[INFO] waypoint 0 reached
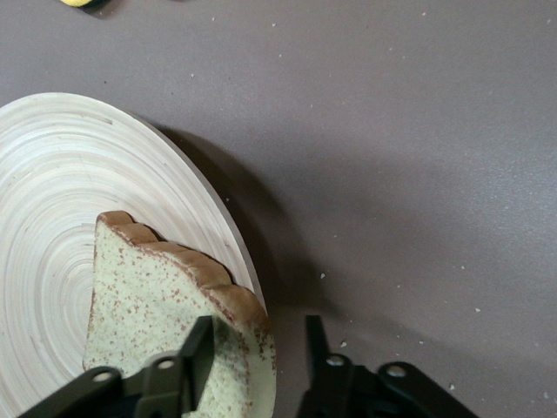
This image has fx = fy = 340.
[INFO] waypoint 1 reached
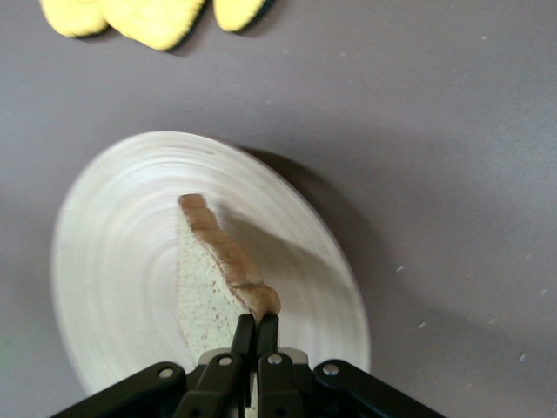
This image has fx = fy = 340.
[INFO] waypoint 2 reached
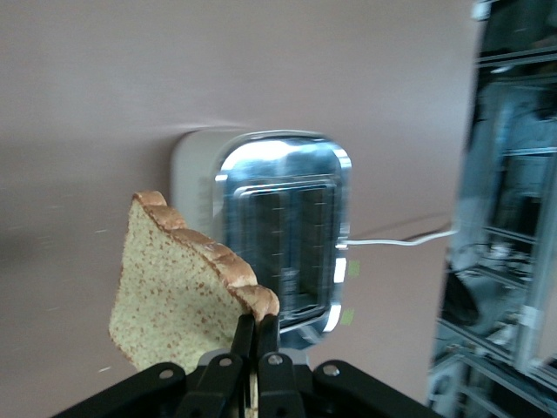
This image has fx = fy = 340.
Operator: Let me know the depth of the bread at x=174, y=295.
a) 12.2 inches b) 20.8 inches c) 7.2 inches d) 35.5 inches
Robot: c)
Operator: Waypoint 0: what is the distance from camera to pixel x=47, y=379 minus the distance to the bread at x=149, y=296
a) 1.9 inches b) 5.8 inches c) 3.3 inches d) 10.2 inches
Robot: c)
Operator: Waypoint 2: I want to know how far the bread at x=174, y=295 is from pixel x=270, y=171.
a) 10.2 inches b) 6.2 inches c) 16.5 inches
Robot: b)
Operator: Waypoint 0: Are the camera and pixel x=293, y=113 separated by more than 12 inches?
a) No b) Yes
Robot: a)
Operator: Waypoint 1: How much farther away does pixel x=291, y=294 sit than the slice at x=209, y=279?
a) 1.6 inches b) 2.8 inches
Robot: b)
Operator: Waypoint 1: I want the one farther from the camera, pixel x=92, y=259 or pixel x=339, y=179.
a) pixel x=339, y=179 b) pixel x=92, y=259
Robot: b)
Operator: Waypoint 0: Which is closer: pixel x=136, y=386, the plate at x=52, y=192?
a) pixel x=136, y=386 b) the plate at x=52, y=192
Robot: a)
